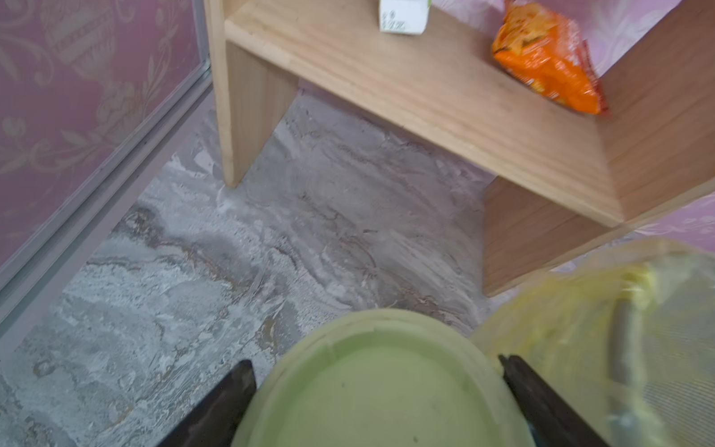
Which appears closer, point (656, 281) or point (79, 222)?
point (656, 281)

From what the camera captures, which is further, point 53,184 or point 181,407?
point 53,184

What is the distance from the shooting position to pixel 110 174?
41.3cm

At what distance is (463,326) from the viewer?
15.96 inches

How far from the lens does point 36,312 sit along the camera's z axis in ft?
0.98

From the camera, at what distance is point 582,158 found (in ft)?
0.92

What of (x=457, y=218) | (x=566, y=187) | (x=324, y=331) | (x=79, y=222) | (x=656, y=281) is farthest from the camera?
(x=457, y=218)

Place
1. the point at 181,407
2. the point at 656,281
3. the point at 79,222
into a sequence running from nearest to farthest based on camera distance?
the point at 656,281 → the point at 181,407 → the point at 79,222

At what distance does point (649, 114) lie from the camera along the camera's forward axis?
10.27 inches

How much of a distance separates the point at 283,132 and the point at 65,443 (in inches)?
14.68

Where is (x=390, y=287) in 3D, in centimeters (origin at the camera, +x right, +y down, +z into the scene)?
(4.5, 7.8, 40.2)

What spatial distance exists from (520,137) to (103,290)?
424 millimetres

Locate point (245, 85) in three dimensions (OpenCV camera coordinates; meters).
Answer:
(-0.111, -0.130, 0.302)

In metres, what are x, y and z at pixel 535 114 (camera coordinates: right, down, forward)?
(0.186, -0.107, 0.293)

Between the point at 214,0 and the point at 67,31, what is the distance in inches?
8.12

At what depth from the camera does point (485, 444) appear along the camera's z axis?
0.262 ft

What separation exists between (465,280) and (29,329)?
467 mm

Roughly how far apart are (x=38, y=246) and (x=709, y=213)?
3.571ft

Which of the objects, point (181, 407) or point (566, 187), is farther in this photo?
point (181, 407)

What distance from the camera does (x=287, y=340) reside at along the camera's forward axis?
34.1 cm

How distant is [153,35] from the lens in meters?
0.41

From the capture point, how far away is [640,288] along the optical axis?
0.456 feet

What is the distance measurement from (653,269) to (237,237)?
37.4cm
